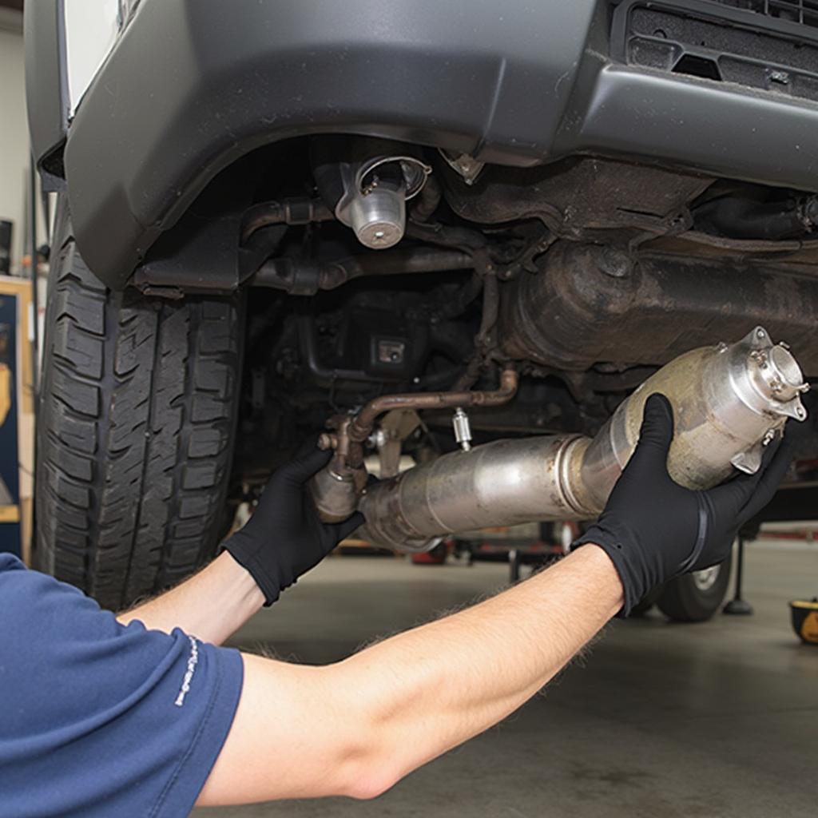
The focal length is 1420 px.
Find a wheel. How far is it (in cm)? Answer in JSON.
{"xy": [130, 432], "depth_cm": 181.5}
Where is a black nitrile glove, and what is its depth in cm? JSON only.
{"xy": [677, 512], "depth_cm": 141.8}
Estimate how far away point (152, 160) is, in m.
1.314
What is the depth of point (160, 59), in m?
1.261
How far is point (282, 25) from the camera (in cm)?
119.5
